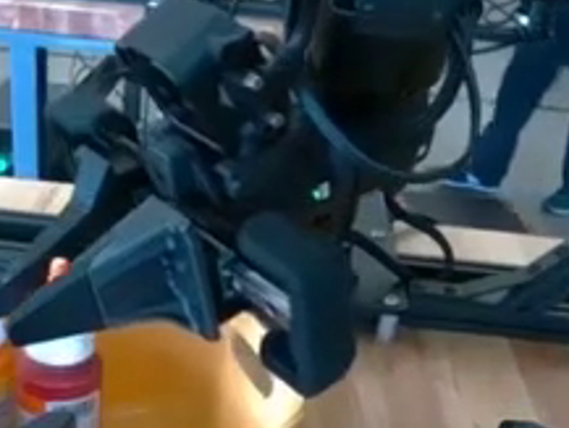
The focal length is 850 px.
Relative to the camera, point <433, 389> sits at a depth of 0.500m.
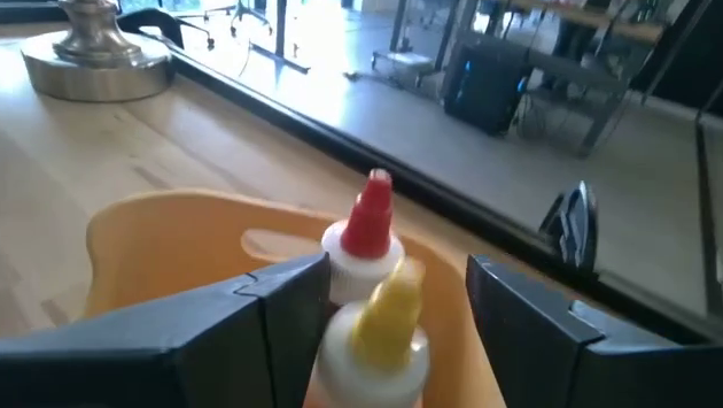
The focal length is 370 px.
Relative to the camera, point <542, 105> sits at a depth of 2.874m.
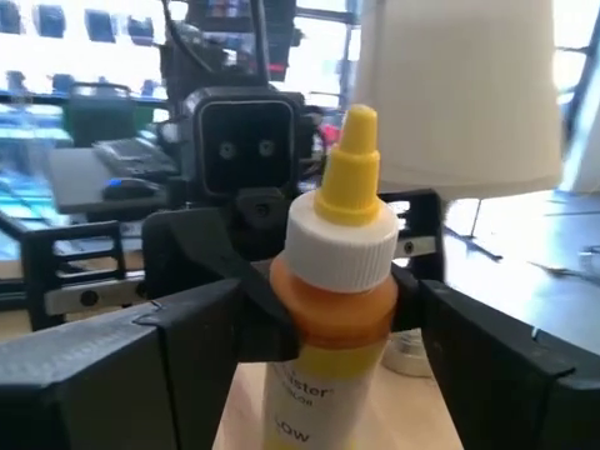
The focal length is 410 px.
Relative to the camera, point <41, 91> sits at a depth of 3.150m.
